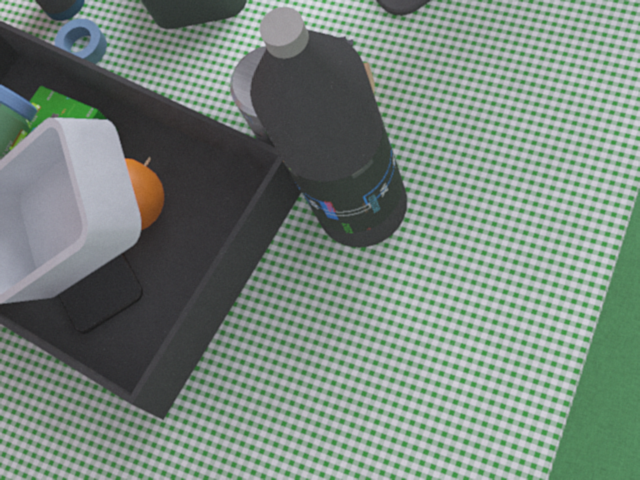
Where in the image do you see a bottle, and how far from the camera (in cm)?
(328, 130), 69.9 cm

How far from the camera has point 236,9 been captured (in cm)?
103.0

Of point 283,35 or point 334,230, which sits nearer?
point 283,35

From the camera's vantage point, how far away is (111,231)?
79.2 cm

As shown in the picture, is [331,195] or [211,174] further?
[211,174]

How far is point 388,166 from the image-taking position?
2.678ft

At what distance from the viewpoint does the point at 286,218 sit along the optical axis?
0.942 metres

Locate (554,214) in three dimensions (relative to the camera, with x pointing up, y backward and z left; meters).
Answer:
(0.023, -0.886, -0.213)

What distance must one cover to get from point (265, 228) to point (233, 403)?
0.164 m

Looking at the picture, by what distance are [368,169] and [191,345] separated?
239mm

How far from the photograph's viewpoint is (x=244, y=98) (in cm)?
86.9

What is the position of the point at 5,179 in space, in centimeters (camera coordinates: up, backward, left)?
(5.5, -88.8, 28.7)

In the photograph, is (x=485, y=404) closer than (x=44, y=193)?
Yes

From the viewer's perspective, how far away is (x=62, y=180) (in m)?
0.884

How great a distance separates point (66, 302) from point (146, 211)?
124 mm

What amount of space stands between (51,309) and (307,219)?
0.879 feet

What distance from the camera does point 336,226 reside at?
0.870 metres

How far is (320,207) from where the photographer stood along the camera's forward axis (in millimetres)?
836
